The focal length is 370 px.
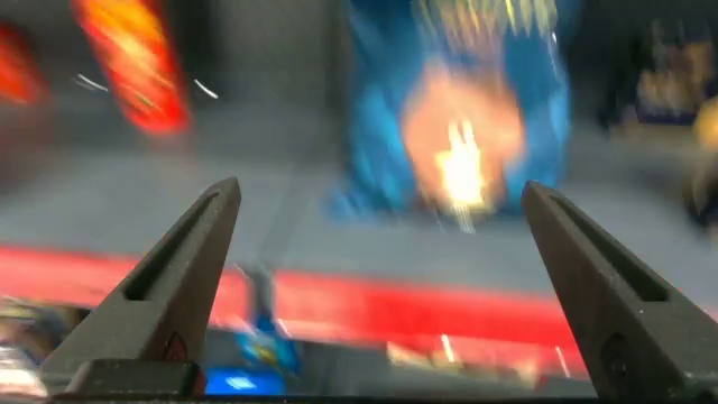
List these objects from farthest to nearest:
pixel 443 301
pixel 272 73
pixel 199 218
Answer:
pixel 272 73, pixel 443 301, pixel 199 218

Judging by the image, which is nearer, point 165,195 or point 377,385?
point 165,195

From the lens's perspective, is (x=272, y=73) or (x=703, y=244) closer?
(x=703, y=244)

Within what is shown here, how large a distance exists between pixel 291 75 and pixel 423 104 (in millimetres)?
259

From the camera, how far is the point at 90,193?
0.353 m

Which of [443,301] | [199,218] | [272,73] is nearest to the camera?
[199,218]

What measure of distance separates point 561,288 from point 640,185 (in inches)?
13.72

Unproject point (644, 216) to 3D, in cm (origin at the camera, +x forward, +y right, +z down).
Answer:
(32.3, 25.5, 1.4)

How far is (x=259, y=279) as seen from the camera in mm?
281

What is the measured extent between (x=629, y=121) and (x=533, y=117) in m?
0.253

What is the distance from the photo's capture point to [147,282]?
0.079 metres

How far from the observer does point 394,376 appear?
2.140 feet

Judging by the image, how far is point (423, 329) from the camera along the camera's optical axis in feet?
0.880

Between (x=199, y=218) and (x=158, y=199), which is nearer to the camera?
(x=199, y=218)

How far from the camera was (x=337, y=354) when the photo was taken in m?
0.680

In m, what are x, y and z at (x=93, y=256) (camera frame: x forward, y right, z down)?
(0.291, -0.212, 0.045)

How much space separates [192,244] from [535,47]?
0.875 feet

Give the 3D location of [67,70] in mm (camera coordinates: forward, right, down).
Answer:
(528, -422, -190)

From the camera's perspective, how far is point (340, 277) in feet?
0.904

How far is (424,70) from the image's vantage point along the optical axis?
265mm

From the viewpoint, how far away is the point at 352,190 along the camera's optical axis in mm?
323

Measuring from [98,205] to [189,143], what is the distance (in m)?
0.119

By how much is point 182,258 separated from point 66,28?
0.590 meters
